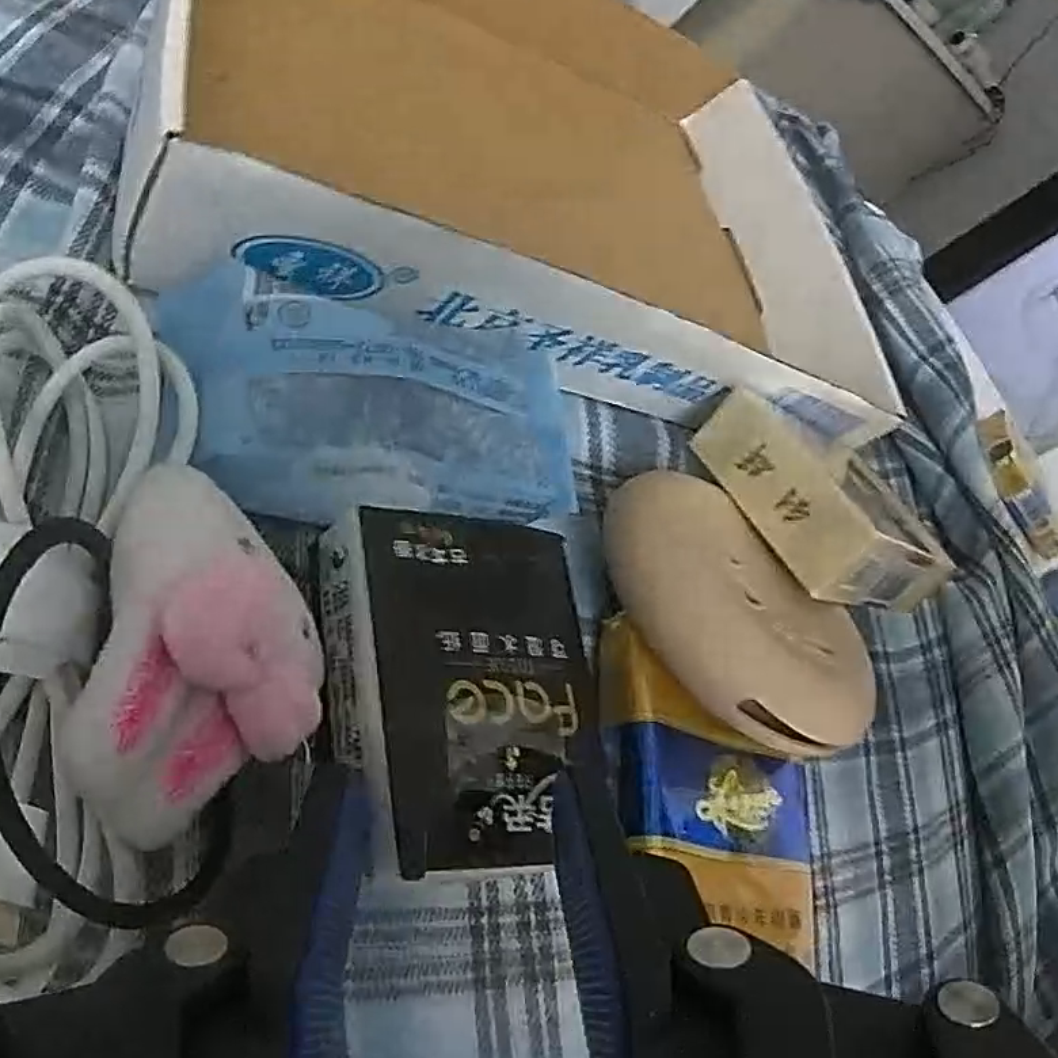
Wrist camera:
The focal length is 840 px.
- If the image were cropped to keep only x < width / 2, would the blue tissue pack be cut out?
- no
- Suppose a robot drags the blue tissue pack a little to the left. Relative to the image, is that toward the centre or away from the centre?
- away from the centre
